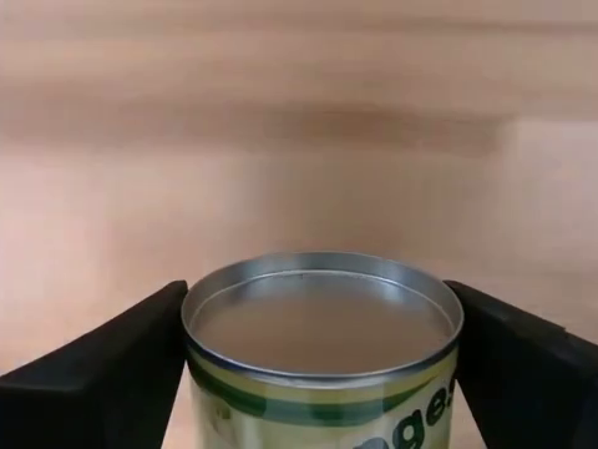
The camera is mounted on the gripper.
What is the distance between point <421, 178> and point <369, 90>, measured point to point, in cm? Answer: approx. 3.8 centimeters
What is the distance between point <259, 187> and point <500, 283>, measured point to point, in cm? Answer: approx. 10.0 centimeters
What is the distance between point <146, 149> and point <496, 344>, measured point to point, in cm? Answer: approx. 14.5 centimeters
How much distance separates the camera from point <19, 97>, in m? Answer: approx. 0.170 meters
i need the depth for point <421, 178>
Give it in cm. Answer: approx. 15.3 centimeters
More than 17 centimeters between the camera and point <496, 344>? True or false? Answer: false
